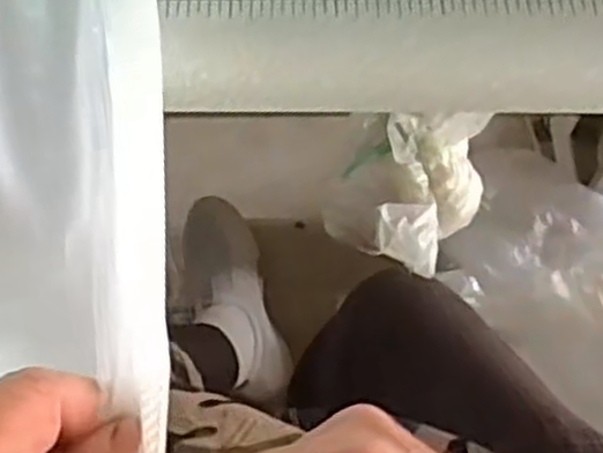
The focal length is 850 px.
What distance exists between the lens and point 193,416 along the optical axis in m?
0.46

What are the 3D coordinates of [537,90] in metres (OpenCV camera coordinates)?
(0.110, -0.064, 0.409)

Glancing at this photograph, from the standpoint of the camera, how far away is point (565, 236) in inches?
37.00

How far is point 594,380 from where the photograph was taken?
31.25 inches

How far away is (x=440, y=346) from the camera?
1.794 ft

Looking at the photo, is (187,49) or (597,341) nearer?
(187,49)

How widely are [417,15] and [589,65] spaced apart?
8.2 centimetres

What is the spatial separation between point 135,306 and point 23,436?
55mm

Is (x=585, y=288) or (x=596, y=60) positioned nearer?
(x=596, y=60)

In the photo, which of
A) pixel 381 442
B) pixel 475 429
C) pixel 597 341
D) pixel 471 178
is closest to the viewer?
pixel 381 442

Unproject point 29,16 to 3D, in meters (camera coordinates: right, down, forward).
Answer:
(-0.116, -0.090, 0.352)

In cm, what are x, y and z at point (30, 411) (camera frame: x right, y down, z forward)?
(-6.2, 4.2, 19.1)

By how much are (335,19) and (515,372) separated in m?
0.24

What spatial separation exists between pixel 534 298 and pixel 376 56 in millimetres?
508

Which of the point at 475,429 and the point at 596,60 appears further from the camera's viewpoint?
the point at 475,429

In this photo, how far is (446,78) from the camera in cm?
40.7

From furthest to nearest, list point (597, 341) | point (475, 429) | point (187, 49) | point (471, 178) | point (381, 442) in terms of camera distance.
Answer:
point (597, 341)
point (471, 178)
point (475, 429)
point (187, 49)
point (381, 442)

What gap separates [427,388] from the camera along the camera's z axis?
1.744 ft

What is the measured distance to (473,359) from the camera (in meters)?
0.53

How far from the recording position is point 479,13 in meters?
0.41

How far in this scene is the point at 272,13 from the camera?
40.3cm

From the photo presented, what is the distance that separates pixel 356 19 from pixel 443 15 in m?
0.04

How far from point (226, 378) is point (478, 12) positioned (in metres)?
0.52
